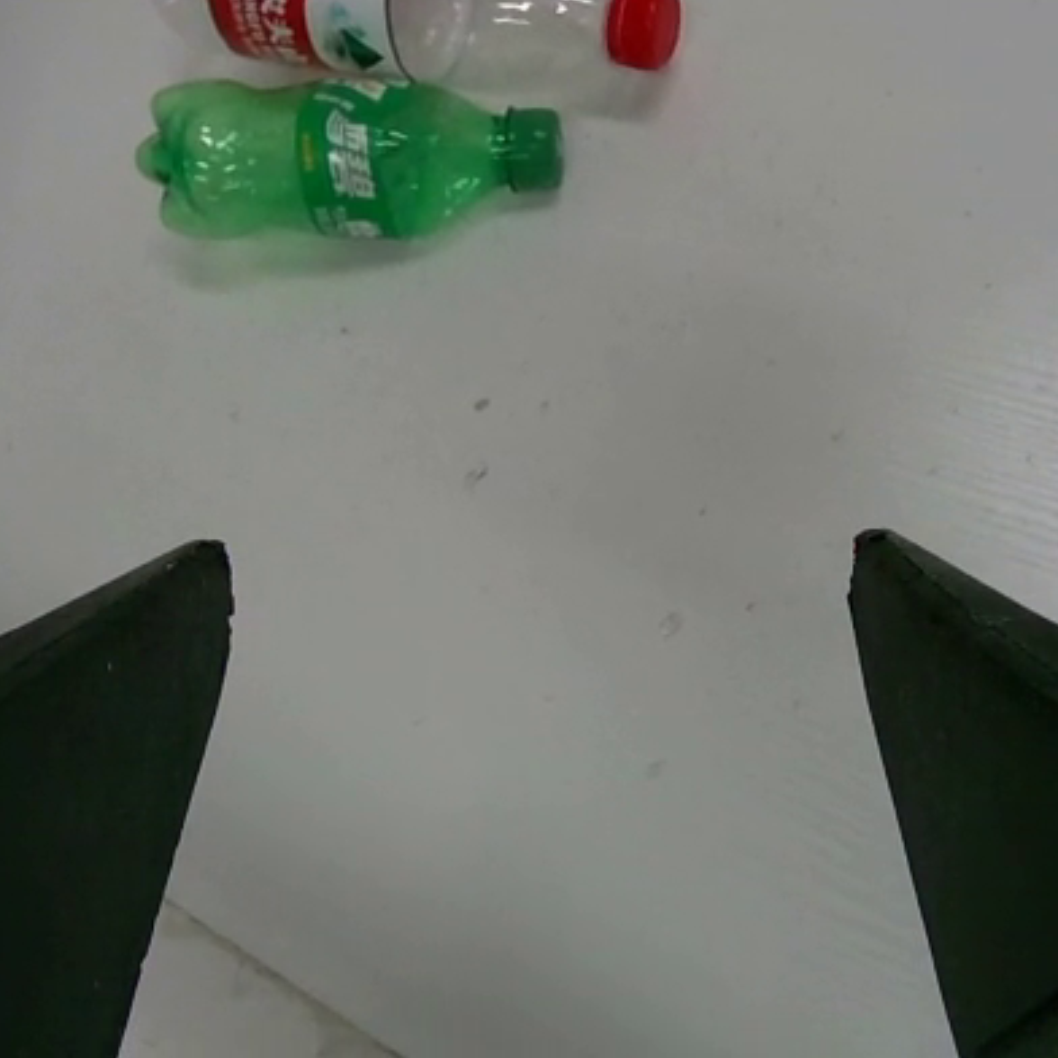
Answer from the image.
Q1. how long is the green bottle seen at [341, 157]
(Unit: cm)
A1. 16.1 cm

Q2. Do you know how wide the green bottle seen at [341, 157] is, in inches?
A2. 2.2 in

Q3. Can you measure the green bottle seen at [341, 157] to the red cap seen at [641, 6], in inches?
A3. 4.7 in

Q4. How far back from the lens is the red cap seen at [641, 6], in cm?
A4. 37.6 cm

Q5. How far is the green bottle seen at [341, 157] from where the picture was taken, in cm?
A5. 37.6 cm

